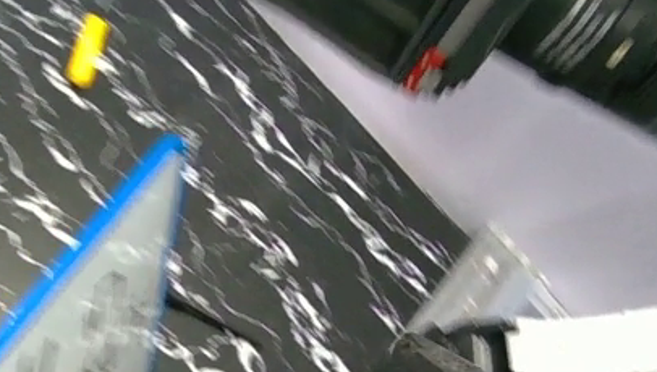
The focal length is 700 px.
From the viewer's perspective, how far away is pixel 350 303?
2.361 feet

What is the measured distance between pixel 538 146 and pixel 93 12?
497mm

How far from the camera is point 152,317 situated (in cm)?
41.3

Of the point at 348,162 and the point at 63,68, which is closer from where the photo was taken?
the point at 63,68

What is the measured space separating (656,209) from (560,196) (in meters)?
0.09

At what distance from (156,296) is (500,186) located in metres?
0.56

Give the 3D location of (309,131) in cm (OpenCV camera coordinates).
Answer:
(-2.5, -6.0, 81.0)

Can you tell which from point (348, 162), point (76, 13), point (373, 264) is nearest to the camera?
point (76, 13)

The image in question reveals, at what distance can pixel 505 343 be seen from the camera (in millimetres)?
584

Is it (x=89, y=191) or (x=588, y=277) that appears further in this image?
(x=588, y=277)

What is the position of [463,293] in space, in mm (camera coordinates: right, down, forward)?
(146, 122, 819)

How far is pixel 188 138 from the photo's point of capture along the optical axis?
0.71 meters

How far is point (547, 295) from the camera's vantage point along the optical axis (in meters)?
0.90

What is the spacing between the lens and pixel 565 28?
0.28m

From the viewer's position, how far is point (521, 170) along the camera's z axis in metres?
0.85

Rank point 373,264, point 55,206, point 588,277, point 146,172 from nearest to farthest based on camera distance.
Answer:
point 146,172, point 55,206, point 373,264, point 588,277

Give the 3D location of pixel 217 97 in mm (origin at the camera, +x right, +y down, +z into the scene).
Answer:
(-121, -94, 757)

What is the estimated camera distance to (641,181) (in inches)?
31.27

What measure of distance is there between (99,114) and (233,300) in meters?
0.22

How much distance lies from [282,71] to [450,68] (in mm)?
565

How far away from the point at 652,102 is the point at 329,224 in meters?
0.48

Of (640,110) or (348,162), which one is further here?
(348,162)

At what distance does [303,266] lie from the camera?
0.71 metres
